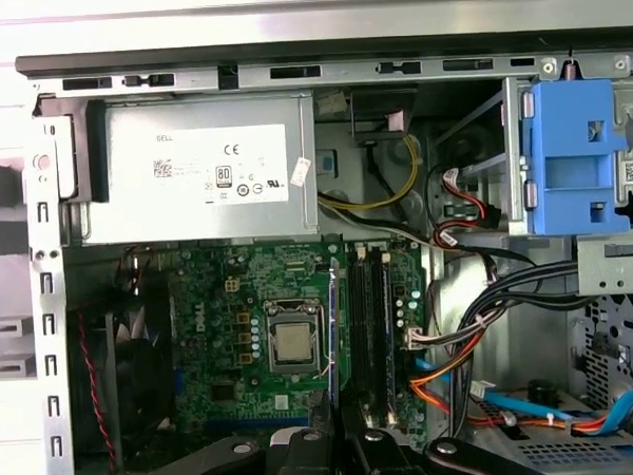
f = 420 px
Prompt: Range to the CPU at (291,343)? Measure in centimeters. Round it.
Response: The CPU at (291,343) sits about 37 cm away.

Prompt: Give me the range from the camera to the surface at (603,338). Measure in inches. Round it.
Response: Close to 14 in.

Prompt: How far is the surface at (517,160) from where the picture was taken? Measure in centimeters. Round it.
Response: Roughly 22 cm from the viewpoint.

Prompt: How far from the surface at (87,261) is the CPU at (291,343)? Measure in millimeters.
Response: 187 mm

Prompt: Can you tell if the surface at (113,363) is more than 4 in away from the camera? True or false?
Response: True.

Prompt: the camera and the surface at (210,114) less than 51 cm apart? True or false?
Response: True.

